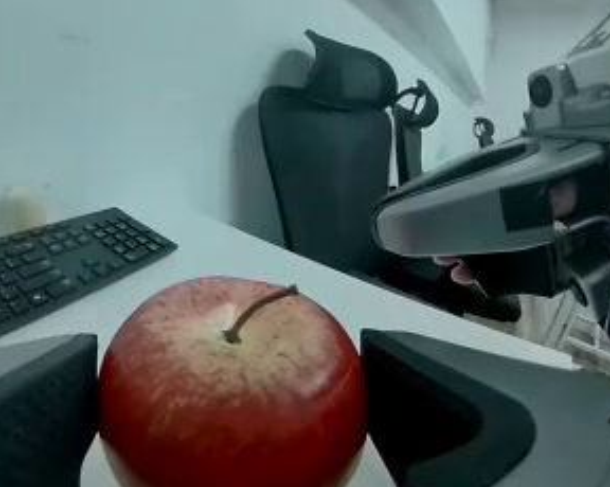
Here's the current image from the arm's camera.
apple pixel:
<234, 409>
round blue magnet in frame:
no
the spot at pixel <41, 178> z-depth:
34 centimetres
